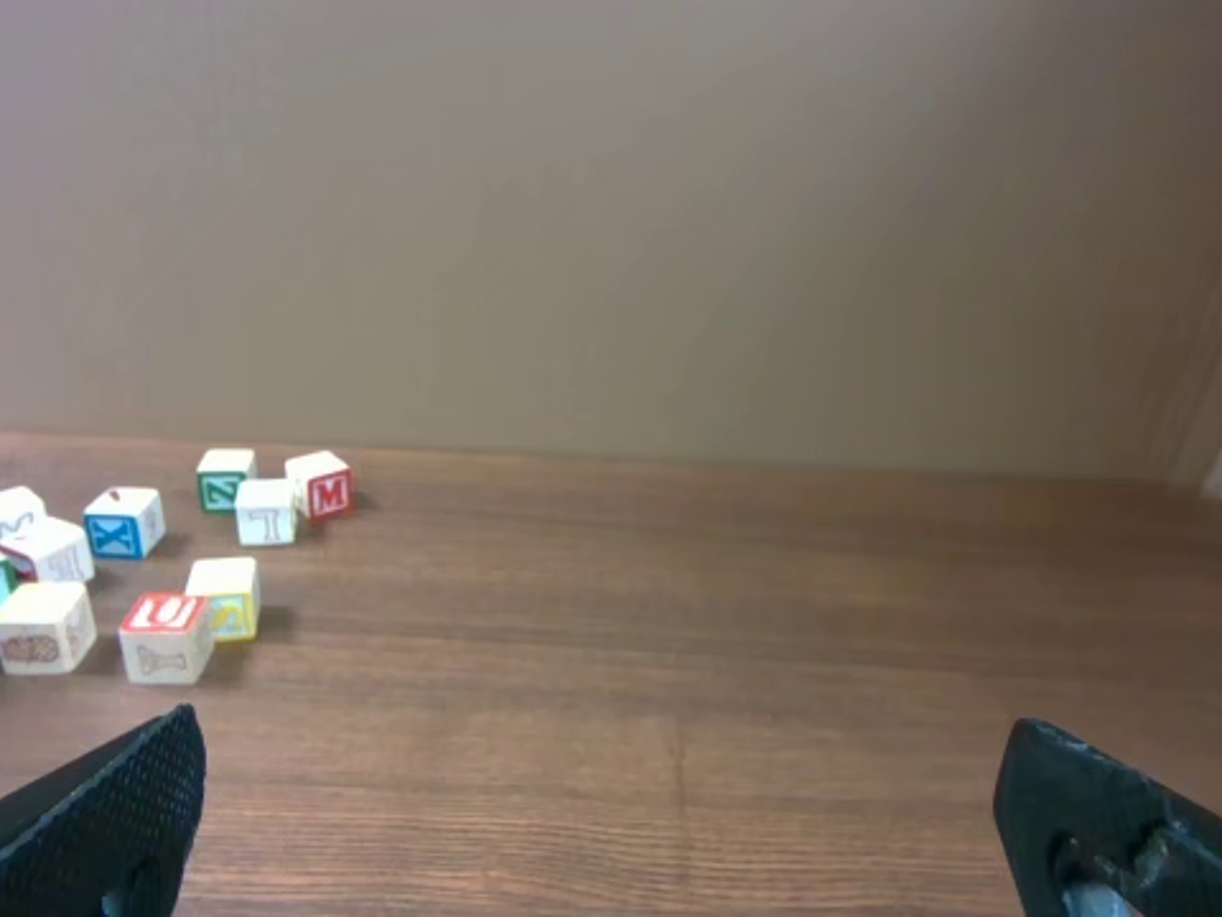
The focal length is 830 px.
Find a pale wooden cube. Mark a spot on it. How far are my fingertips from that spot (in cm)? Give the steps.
Where the fingertips would meet: at (598, 759), depth ~ 9.5 cm
Pale wooden cube: at (44, 632), depth ~ 36.9 cm
Ahead = object depth - fingertip depth = 36.9 - 9.5 = 27.4 cm
Right of the fingertips ~ -25.1 cm
Down from the fingertips ~ 4.5 cm
Straight-line distance = sqrt(ahead**2 + right**2 + down**2) = sqrt(27.4**2 + (-25.1)**2 + 4.5**2) = 37.4 cm
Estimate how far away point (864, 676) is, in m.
0.424
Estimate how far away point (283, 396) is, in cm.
61.7
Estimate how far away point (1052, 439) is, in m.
0.668
